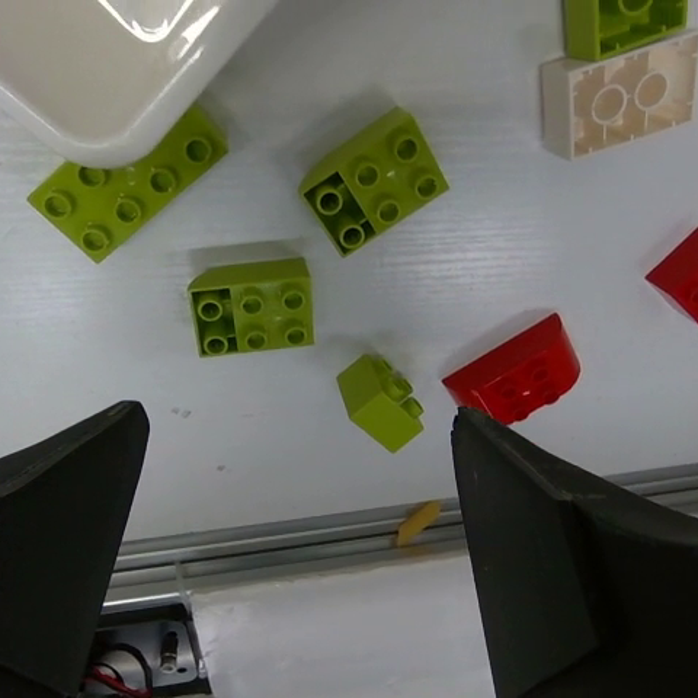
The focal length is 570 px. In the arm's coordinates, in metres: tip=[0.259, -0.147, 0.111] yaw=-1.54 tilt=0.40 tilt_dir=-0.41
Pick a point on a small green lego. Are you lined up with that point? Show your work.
Small green lego: pixel (381, 175)
Going straight down, the gripper lands at: (263, 291)
Error right in the picture: about 0.043 m
Error up in the picture: about 0.043 m
Picture right, in the arm's axes = (cos(yaw), sin(yaw)) = (cos(-1.54), sin(-1.54)) = (0.031, -1.000)
Picture up, in the arm's axes = (-sin(yaw), cos(yaw)) = (1.000, 0.031)
Move = error right * picture right + error up * picture up = 0.043 * (0.031, -1.000) + 0.043 * (1.000, 0.031) = (0.044, -0.042) m
Goal = tip + move = (0.259, -0.147) + (0.044, -0.042) = (0.303, -0.189) m
Length of the move = sqrt(0.044^2 + (-0.042)^2) = 0.061 m
Lined up (within 0.02 m)? 0.061 >= 0.02, so no
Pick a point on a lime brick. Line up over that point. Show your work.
Lime brick: pixel (601, 28)
Going straight down, the gripper lands at: (263, 291)
Error right in the picture: about 0.118 m
Error up in the picture: about 0.089 m
Picture right, in the arm's axes = (cos(yaw), sin(yaw)) = (cos(-1.54), sin(-1.54)) = (0.031, -1.000)
Picture up, in the arm's axes = (-sin(yaw), cos(yaw)) = (1.000, 0.031)
Move = error right * picture right + error up * picture up = 0.118 * (0.031, -1.000) + 0.089 * (1.000, 0.031) = (0.093, -0.115) m
Goal = tip + move = (0.259, -0.147) + (0.093, -0.115) = (0.352, -0.262) m
Length of the move = sqrt(0.093^2 + (-0.115)^2) = 0.148 m
Lined up already (within 0.02 m)? 0.148 >= 0.02, so no
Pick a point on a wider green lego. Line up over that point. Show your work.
Wider green lego: pixel (98, 207)
Going straight down, the gripper lands at: (263, 291)
Error right in the picture: about -0.055 m
Error up in the picture: about 0.036 m
Picture right, in the arm's axes = (cos(yaw), sin(yaw)) = (cos(-1.54), sin(-1.54)) = (0.031, -1.000)
Picture up, in the arm's axes = (-sin(yaw), cos(yaw)) = (1.000, 0.031)
Move = error right * picture right + error up * picture up = -0.055 * (0.031, -1.000) + 0.036 * (1.000, 0.031) = (0.034, 0.056) m
Goal = tip + move = (0.259, -0.147) + (0.034, 0.056) = (0.293, -0.091) m
Length of the move = sqrt(0.034^2 + 0.056^2) = 0.066 m
Lined up already (within 0.02 m)? 0.066 >= 0.02, so no
